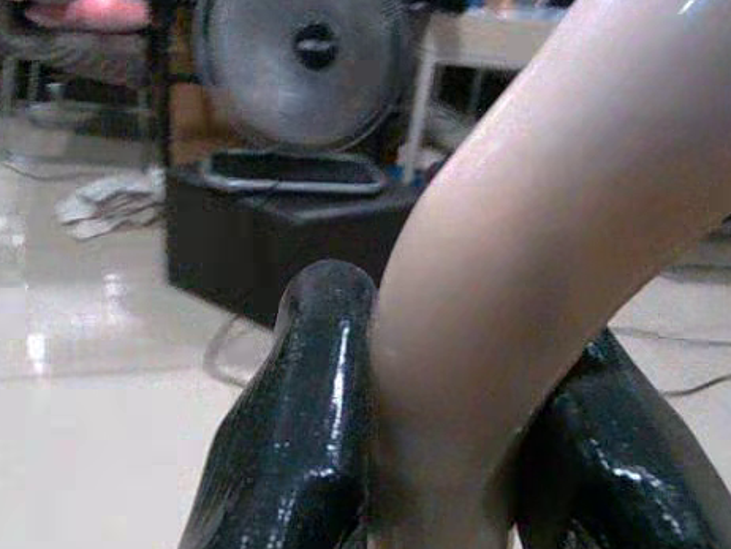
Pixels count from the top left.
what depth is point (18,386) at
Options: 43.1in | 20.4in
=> 43.1in
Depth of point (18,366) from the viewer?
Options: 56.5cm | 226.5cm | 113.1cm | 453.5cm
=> 113.1cm
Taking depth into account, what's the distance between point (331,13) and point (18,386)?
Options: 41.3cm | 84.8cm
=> 84.8cm
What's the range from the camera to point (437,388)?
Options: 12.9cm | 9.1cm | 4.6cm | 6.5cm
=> 6.5cm
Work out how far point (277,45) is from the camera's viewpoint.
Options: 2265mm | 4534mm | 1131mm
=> 1131mm
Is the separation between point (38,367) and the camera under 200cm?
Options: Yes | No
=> Yes
